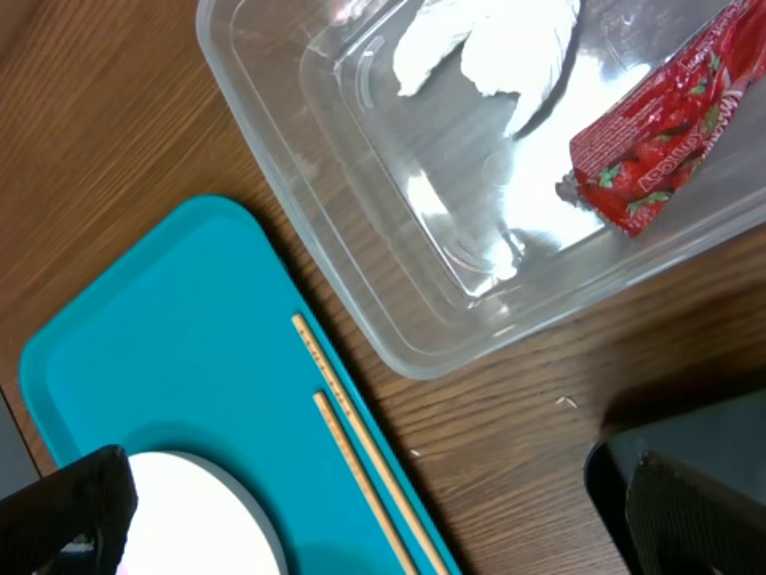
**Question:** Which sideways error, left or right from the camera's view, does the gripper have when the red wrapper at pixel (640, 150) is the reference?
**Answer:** Left.

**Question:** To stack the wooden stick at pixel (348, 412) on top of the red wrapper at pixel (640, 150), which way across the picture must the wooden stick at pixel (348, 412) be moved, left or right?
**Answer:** Right.

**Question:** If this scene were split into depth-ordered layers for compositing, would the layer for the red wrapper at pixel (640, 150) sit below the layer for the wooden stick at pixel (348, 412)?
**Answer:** No.

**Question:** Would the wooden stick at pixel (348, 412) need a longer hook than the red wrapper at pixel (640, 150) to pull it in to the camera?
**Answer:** Yes.

